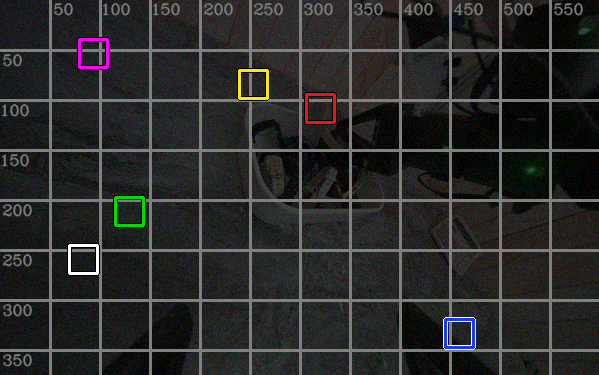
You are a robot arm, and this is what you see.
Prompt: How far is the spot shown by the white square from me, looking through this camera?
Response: 17.1 centimetres

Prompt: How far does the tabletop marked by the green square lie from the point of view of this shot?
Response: 20.4 centimetres

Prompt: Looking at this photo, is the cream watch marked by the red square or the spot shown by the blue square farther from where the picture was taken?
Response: the spot shown by the blue square

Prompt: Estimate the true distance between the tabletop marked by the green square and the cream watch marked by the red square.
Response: 23.3 centimetres

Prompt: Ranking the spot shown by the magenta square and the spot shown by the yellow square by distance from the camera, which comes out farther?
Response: the spot shown by the yellow square

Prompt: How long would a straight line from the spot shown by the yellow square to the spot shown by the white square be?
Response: 35.7 centimetres

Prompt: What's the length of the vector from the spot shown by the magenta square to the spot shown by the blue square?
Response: 71.9 centimetres

